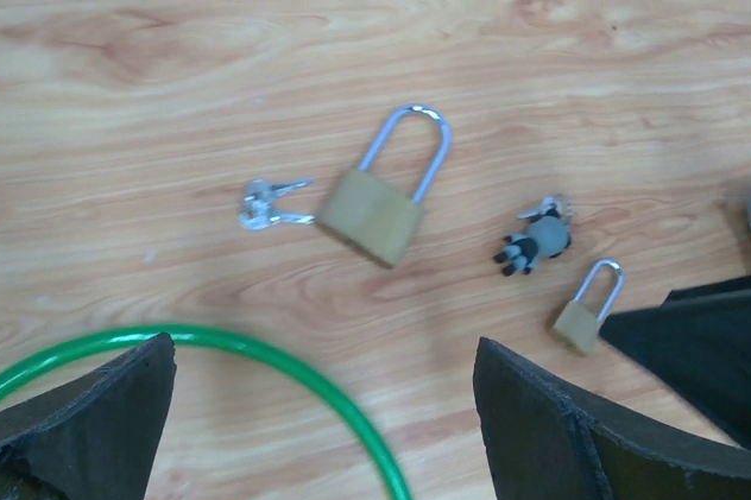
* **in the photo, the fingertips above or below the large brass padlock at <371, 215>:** below
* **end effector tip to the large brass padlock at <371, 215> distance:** 186 mm
